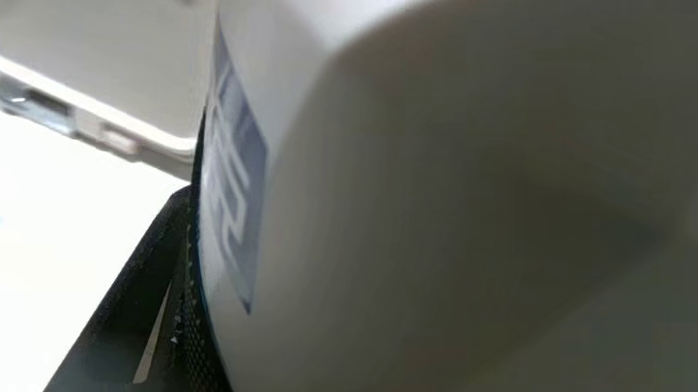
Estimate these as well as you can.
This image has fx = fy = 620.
Straight-line distance, the spot at (47,324) to the spot at (18,306)? Measure in centimetres. Just the number.
Answer:
2.1
Would the spot at (34,360) be more than 20 centimetres from the camera in this shot? (Y/N)
Answer:
Y.
Estimate the camera's range to the spot at (102,78). Measure in centimetres. Just the number.
Answer:
34.7
Based on this photo, what's the distance between the spot at (34,360) and the spot at (159,103)? Measure in centimetres. Just the number.
Answer:
17.0
